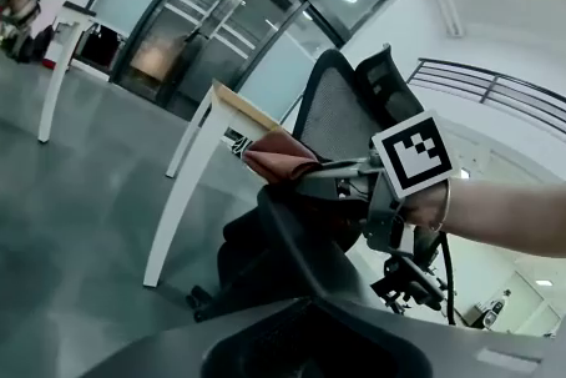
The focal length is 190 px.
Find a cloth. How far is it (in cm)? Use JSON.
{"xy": [277, 156], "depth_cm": 24.7}
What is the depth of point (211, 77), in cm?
212.7
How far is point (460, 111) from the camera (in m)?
2.091
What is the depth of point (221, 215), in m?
1.233
